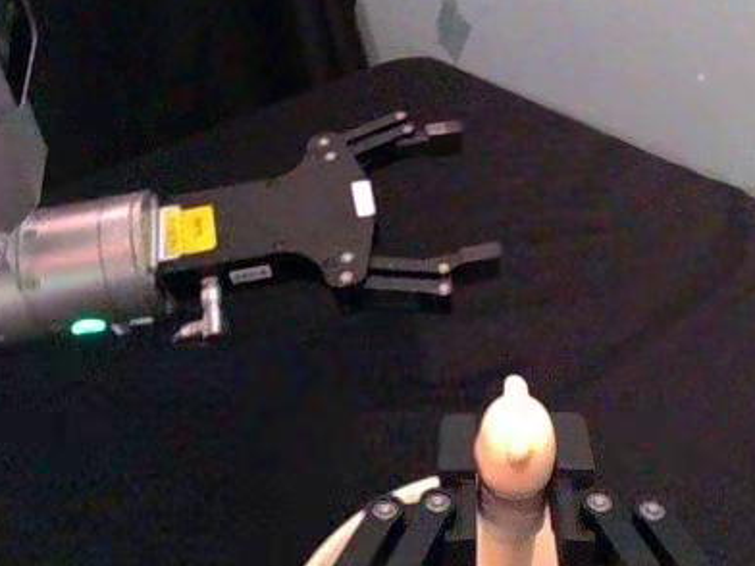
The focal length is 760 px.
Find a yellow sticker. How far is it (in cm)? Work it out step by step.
Position in the image: (187, 231)
Edge pixels: (161, 233), (217, 230)
Span in pixels = √((217 − 161)² + (233 − 230)²) = 56 px
Physical span ≈ 2.4 cm
Depth = focal length × physical span / span in pixels = 760 × 2.4 / 56 = 32.6 cm
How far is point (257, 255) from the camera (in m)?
0.33
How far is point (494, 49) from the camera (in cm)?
74.5
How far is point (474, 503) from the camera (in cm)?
13.8
